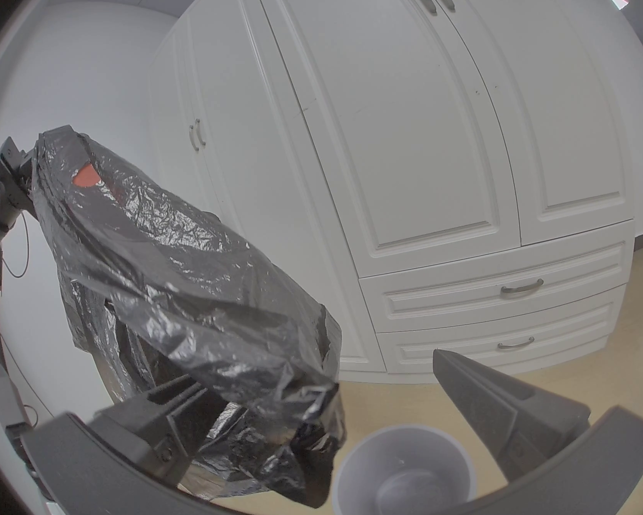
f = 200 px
Q: How far away from the viewer does pixel (389, 259) sit (cm)? No need to be exact.
A: 46 cm.
Q: Q: distance between pixel (442, 196) and pixel (316, 92) (cm)? No need to be exact.
A: 37 cm.
Q: Okay, pixel (442, 196) versus pixel (341, 151): which one's closer to the camera?
A: Pixel (442, 196).
